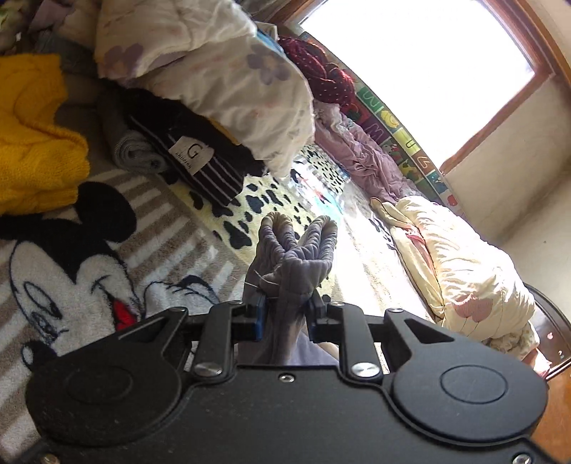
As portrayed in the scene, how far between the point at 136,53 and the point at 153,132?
11.0 cm

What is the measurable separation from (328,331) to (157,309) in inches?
5.98

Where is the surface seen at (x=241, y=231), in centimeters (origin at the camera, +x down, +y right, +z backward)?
(0.2, -5.8, -34.1)

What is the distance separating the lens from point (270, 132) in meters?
0.28

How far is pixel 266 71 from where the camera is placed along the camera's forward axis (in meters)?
0.24

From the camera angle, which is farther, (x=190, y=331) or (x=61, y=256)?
(x=61, y=256)

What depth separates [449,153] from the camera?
146.1 cm

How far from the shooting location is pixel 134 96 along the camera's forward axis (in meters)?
0.24

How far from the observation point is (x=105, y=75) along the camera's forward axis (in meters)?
0.17

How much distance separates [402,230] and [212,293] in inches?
37.13

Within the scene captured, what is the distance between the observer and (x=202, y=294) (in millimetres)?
234

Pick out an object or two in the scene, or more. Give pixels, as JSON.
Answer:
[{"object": "yellow sweater", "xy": [34, 136]}, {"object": "bunched lavender waistband", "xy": [298, 246]}]

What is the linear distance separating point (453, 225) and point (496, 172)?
87.7 cm

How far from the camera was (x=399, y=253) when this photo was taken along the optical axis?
93.5 centimetres

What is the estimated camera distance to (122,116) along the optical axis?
0.25 metres

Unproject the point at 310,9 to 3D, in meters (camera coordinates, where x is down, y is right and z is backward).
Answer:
(-1.426, 0.155, -1.273)

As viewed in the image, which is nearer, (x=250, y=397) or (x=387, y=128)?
(x=250, y=397)

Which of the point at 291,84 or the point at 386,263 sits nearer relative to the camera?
the point at 291,84
